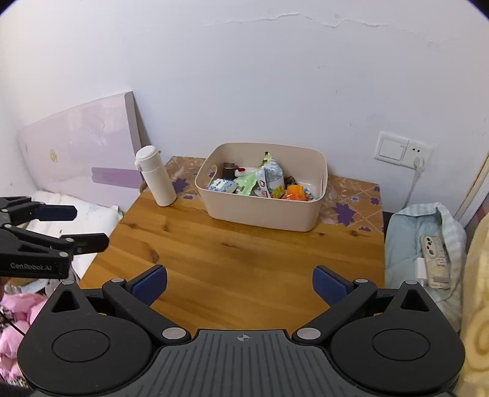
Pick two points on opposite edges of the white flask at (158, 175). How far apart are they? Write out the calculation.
Real size ≈ 6.6 cm
Edge pixels: (144, 181), (167, 172)
Size in the image = √((167 − 144)² + (181 − 172)²) = 25 px
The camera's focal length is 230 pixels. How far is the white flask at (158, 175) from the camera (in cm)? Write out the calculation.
Distance from the camera = focal length × real size / size in the image = 230 × 6.6 / 25 = 60.7 cm
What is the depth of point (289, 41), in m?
0.42
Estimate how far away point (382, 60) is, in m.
0.37
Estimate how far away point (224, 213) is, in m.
0.55
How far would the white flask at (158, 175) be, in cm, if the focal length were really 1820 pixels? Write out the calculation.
Distance from the camera = focal length × real size / size in the image = 1820 × 6.6 / 25 = 480.5 cm
